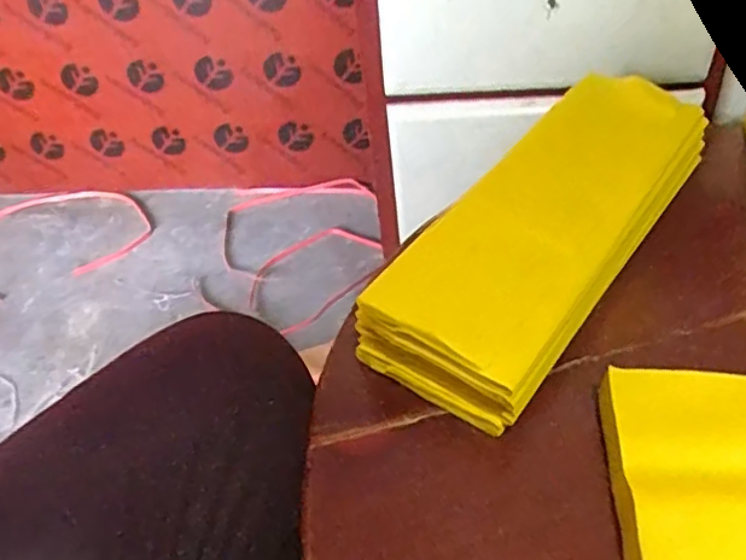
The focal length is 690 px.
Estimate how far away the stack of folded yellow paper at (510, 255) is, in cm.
53.6
